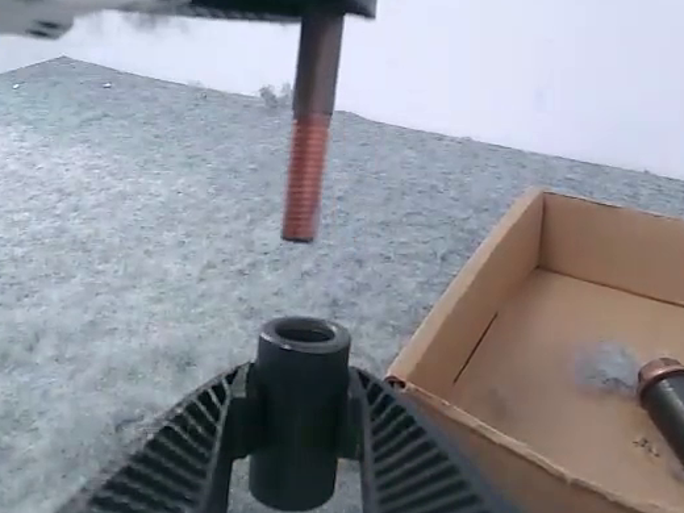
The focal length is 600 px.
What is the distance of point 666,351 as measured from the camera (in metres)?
0.23

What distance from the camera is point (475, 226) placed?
0.32m

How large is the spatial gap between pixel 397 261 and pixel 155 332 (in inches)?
4.62

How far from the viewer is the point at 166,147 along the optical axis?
0.41 metres

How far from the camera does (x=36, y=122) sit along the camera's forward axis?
0.46 metres

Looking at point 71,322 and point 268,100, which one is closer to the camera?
point 71,322

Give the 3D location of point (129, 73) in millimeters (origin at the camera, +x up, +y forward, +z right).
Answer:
(178, 568, -206)

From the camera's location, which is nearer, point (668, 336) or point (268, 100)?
point (668, 336)

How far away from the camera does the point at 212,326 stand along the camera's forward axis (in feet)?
0.81

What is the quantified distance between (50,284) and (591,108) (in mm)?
335

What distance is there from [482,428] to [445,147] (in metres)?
0.29

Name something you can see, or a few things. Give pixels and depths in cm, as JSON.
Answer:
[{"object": "black sleeve", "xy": [300, 404], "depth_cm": 11.0}, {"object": "box", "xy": [480, 336], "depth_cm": 23.3}]

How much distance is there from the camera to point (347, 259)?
29.0cm

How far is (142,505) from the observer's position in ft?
0.27

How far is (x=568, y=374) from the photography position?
8.75 inches

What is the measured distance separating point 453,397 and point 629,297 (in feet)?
0.33

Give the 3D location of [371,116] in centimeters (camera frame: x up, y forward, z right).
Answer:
(11.1, 47.2, 2.3)

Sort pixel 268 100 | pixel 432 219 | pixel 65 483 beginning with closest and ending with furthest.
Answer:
pixel 65 483, pixel 432 219, pixel 268 100
